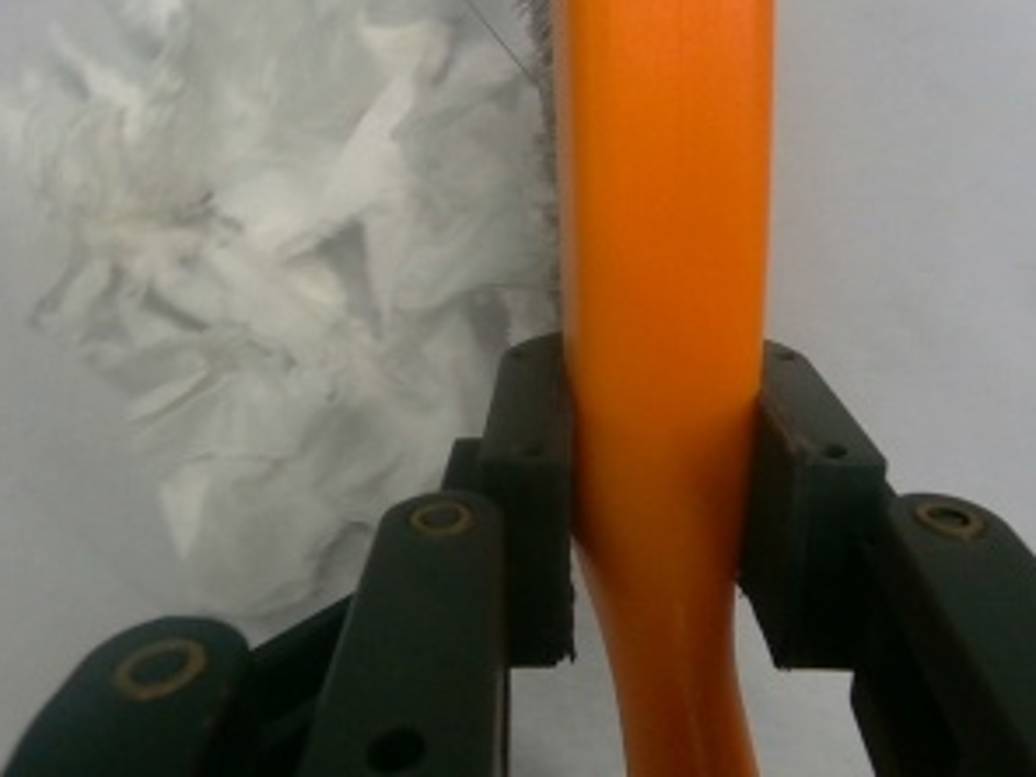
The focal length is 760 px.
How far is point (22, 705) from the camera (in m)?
0.152
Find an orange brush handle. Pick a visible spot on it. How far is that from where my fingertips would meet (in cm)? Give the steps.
Where the fingertips would meet: at (639, 414), depth ≈ 11.2 cm
Orange brush handle: at (659, 15), depth ≈ 7.8 cm
Ahead = object depth − fingertip depth = 7.8 − 11.2 = -3.4 cm
Right of the fingertips ≈ -0.1 cm
Down from the fingertips ≈ -4.4 cm
Total distance = √(ahead² + right² + down²) = √((-3.4)² + (-0.1)² + (-4.4)²) = 5.6 cm
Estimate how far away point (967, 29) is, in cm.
17.8
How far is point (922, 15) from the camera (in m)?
0.178
